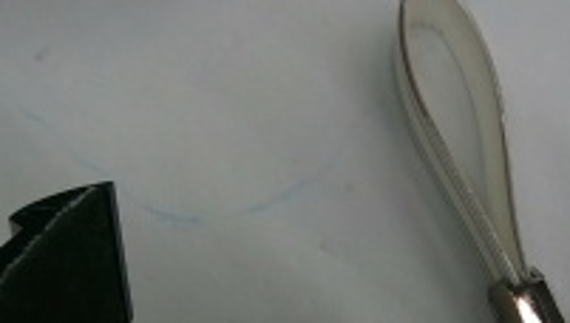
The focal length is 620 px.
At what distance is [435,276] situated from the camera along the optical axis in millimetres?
138

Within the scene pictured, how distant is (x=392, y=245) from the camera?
14.1 centimetres

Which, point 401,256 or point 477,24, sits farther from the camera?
point 477,24

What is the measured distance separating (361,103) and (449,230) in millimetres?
39

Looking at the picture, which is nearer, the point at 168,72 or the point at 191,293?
the point at 191,293

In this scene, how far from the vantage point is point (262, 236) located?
0.144 meters

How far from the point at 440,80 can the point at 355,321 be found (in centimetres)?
6.5

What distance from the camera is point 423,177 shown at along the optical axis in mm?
147

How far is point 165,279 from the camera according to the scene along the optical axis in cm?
14.2

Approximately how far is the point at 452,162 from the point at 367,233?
0.028 m

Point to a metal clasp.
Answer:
(531, 318)

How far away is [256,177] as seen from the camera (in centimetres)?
15.0

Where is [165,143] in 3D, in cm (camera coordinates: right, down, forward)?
(-2.8, -0.4, 15.4)

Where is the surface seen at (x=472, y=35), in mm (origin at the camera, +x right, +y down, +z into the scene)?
(50, -34, 161)

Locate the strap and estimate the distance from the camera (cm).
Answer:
(460, 140), 14.9 cm

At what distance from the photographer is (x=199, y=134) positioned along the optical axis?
6.09 inches

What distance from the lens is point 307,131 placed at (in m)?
0.153
